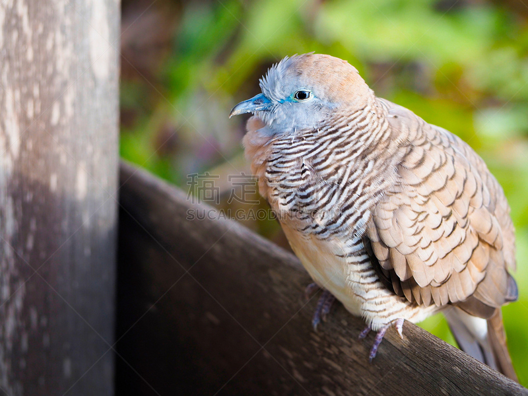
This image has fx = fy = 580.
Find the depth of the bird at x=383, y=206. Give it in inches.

6.1 inches

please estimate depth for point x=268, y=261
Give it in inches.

6.8 inches

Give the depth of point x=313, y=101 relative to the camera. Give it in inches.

6.3 inches

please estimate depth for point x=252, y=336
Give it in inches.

6.7 inches

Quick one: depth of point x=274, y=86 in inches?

6.5 inches

